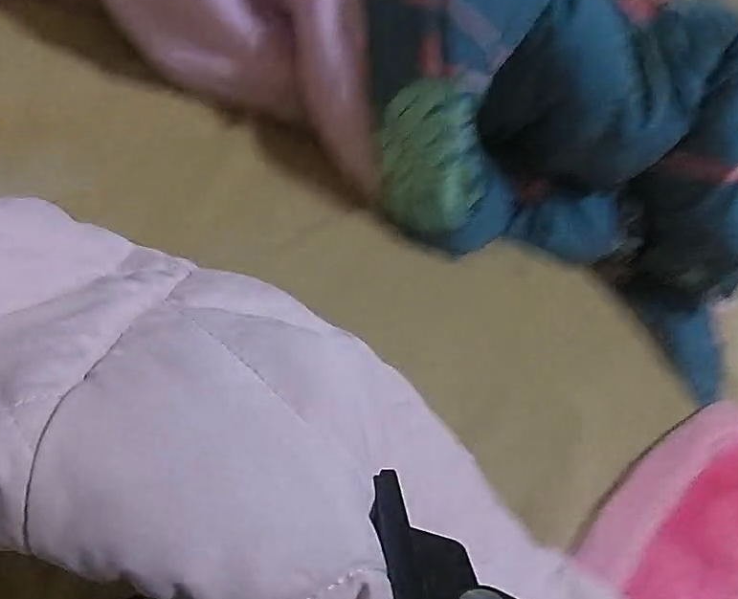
### how far is point (0, 505) from the tan sheet near (35, 144) in real life
In cm, please. No need to be exact. Format: JSON
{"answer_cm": 28}

### Where along the depth axis is point (649, 233), counting from the camera, in cm? No need to be exact. Format: JSON
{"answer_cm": 58}

### Checking: how far is the tan sheet near (35, 144) from my camera right now, in cm? No need to be exact. Format: JSON
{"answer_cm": 29}

### In terms of depth, which comes first from the camera: point (0, 505) or point (637, 131)? Format: JSON
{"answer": "point (0, 505)"}

### When you look at this photo, can you tell me which of the two, point (41, 4) or point (56, 382), is positioned farther away from the camera that took it? Format: JSON
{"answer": "point (41, 4)"}

### Next, the distance between point (637, 131) and point (41, 4). In cm, please. No need to be exact. Format: JSON
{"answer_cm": 52}

### Tell me if point (603, 97) is beyond 60 cm from the camera. Format: JSON
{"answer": false}

### Work out how far point (56, 382) is from point (141, 77). In cm, please. No need to be exact. Format: JSON
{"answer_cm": 38}

